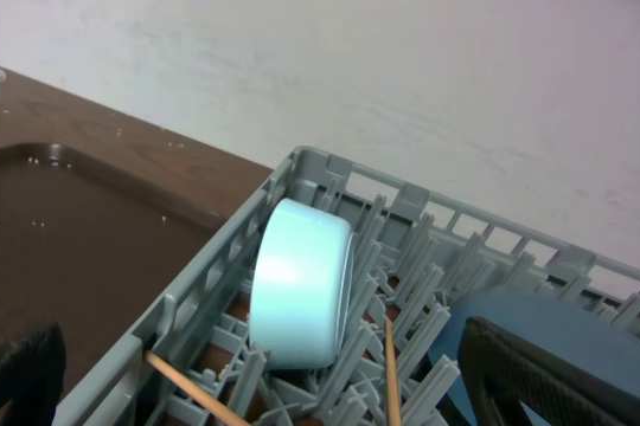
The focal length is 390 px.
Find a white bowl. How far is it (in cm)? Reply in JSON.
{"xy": [301, 284], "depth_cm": 21.8}
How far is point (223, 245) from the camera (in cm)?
26.0
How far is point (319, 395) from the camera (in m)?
0.27
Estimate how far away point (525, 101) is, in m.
0.51
